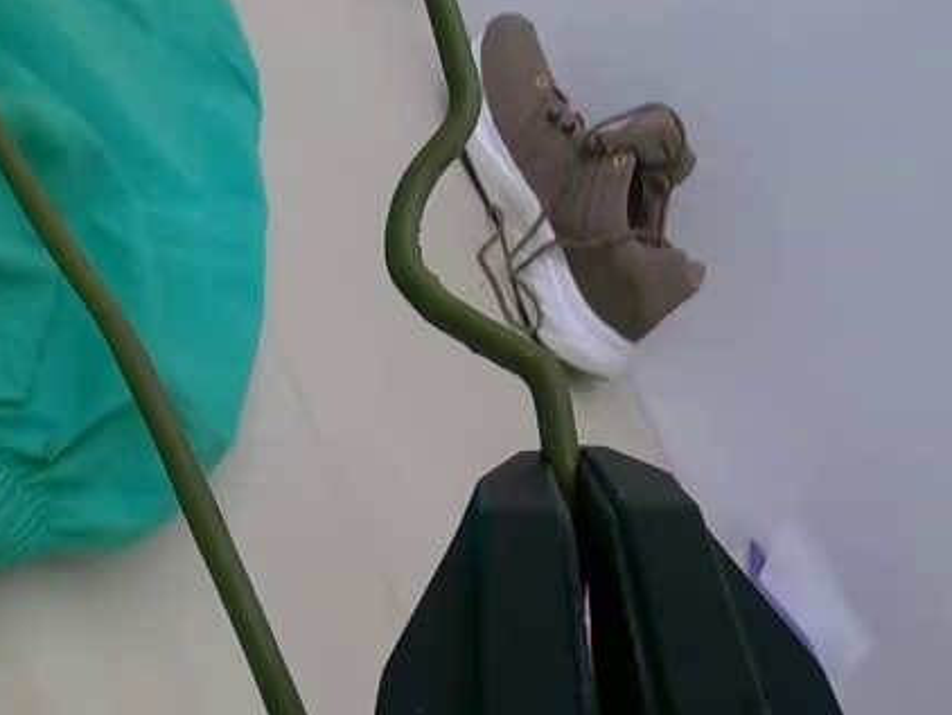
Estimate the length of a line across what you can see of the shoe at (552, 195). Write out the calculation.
Actual size: about 12.3 cm
Opposite edges: (485, 202), (676, 183)
Size in pixels = sqrt((676 - 485)^2 + (202 - 183)^2) = 192 px
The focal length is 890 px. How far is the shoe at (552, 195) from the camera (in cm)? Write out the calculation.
Distance from the camera = focal length * actual size / size in pixels = 890 * 12.3 / 192 = 57.0 cm
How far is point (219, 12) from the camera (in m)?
0.395
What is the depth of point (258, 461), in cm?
31.9
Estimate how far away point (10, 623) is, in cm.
22.4
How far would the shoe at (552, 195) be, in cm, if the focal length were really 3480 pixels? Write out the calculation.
Distance from the camera = focal length * actual size / size in pixels = 3480 * 12.3 / 192 = 222.9 cm
